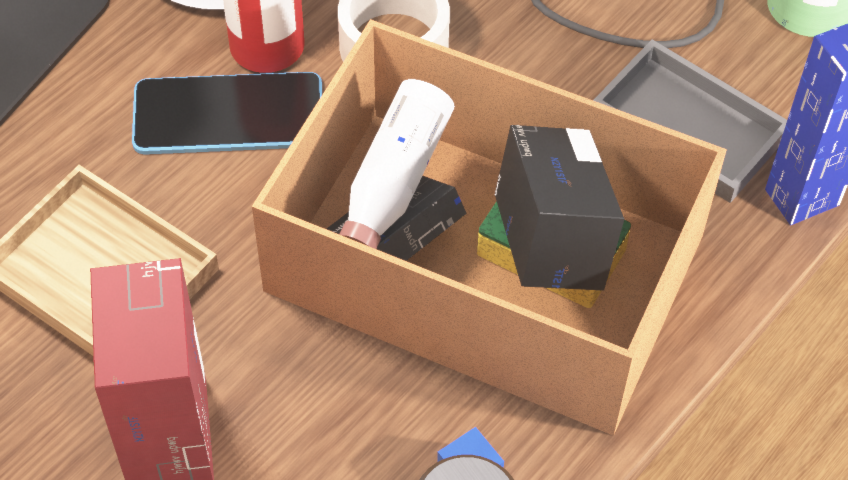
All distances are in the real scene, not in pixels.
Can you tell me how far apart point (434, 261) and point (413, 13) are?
0.261 metres

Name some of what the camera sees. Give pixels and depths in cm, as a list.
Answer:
- box (558, 208): 118.2 cm
- bottle (396, 160): 125.4 cm

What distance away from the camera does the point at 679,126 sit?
4.617 feet

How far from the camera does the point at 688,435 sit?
2.161 meters

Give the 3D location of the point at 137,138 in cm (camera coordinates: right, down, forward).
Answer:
(-24.1, -8.5, 138.8)

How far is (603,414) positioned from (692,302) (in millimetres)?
142

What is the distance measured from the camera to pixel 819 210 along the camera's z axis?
1.357 metres

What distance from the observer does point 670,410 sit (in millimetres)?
1262

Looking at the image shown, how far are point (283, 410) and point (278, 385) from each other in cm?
2.2

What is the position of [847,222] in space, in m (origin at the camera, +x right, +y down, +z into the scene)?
(0.349, -0.014, 1.359)

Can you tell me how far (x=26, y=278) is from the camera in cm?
131.7

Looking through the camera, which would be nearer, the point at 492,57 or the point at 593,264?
the point at 593,264

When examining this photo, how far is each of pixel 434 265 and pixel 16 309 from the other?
1.094 ft

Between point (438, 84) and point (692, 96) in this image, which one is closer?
point (438, 84)

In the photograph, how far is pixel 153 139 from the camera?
1387 millimetres

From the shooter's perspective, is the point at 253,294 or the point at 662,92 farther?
the point at 662,92

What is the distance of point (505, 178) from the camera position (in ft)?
4.178

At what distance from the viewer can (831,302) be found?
2275mm
